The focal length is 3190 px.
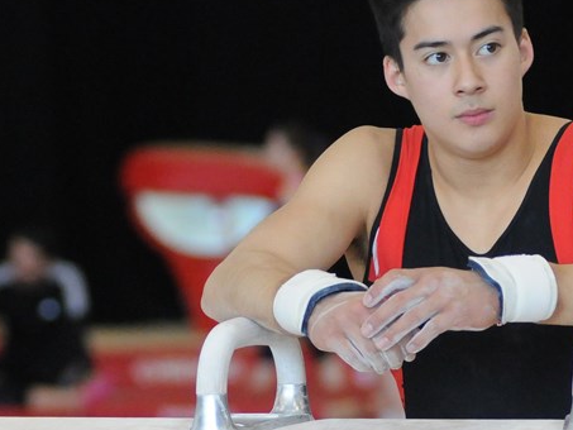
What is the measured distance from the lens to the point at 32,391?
16.1 meters

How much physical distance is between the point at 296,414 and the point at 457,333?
480mm

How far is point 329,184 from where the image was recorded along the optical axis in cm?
467

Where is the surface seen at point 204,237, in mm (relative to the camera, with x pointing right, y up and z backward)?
(-374, -101, -14539)

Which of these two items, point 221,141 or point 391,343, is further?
point 221,141

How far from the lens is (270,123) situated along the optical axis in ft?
75.1

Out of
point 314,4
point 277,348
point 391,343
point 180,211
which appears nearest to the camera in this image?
point 391,343

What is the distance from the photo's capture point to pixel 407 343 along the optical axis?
3776 millimetres

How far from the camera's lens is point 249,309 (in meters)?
4.19

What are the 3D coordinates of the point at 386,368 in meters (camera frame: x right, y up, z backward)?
(0.12, -0.19, -3.84)

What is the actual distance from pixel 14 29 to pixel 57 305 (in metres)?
6.27

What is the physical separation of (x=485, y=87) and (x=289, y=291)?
0.54 meters

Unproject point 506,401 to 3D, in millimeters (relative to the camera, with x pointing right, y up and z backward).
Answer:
(328, -278, -4744)

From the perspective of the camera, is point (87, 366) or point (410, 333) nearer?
point (410, 333)

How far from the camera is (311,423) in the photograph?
4.13 m

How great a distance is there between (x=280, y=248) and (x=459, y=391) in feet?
1.52

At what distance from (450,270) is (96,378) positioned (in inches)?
506

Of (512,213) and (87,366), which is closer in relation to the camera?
(512,213)

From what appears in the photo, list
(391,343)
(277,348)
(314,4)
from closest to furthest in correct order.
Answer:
(391,343) → (277,348) → (314,4)

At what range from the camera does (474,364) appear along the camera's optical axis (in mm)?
4747

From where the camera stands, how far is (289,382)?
14.5 feet

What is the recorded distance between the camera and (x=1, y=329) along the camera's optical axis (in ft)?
59.8

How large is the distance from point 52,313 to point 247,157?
2.50 m
